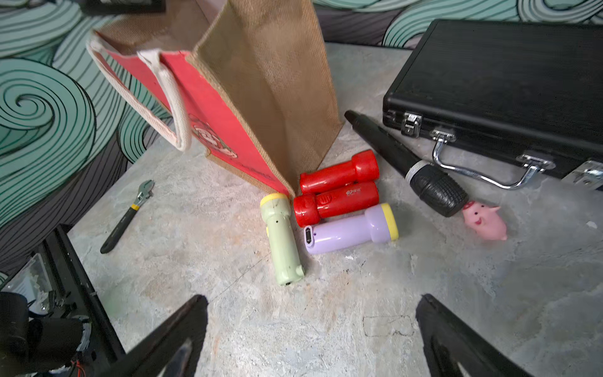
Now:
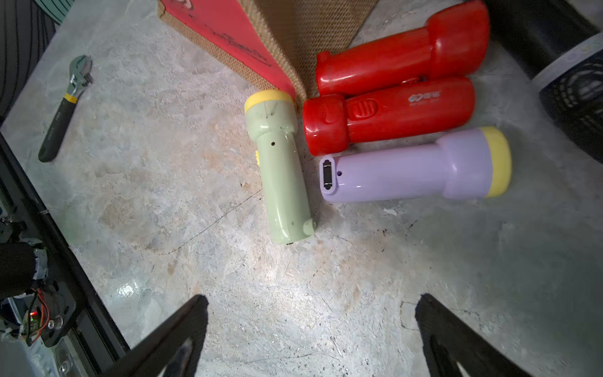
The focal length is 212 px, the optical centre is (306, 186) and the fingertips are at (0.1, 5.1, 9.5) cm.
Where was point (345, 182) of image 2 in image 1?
[318, 239]
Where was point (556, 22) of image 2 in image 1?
[405, 155]
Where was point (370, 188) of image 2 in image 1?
[333, 240]
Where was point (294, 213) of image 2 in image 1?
[290, 261]
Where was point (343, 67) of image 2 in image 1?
[314, 179]
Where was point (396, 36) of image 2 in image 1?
[338, 164]
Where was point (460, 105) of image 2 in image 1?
[372, 194]
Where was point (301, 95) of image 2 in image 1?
[292, 194]
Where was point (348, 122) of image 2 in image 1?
[317, 207]
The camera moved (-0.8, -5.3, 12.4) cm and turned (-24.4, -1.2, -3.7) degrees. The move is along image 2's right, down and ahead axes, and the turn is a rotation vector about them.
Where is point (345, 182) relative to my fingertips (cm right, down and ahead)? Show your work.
Match in image 1: (318, 239)
Lens distortion: small, but non-square pixels can throw off triangulation
Depth ≈ 16.3 cm
Right of the camera = (x - centre x) · depth / focal length = (345 - 306) · 16.3 / 212 = 3.0 cm
Down from the camera = (y - centre y) · depth / focal length = (182 - 186) · 16.3 / 212 = -0.3 cm
From the fingertips = (right, down, depth) - fingertips = (3.0, -0.3, 16.3) - (0.1, 5.1, 9.5) = (2.9, -5.4, 6.8) cm
Between the fingers? no
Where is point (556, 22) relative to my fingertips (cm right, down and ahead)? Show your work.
Match in image 1: (405, 155)
Lens distortion: small
Without the rotation = (405, 155) rotated by (24.4, 1.2, 3.7) degrees = (433, 57)
Parallax in x = 433 - 556 = -123 px
Pixels from centre = 433 - 306 = 127 px
Depth = (focal length · move right - pixels from centre · move ahead) / parallax = (212 · (-0.8) - 127 · 12.4) / (-123) = (-169.6 - 1574.8) / (-123) = -1744.4 / (-123) = 14.2 cm
Right of the camera ≈ 16.8 cm
Down from the camera ≈ -10.4 cm
From the fingertips = (right, down, depth) - fingertips = (16.8, -10.4, 14.2) - (0.1, 5.1, 9.5) = (16.7, -15.5, 4.7) cm
Between the fingers? no
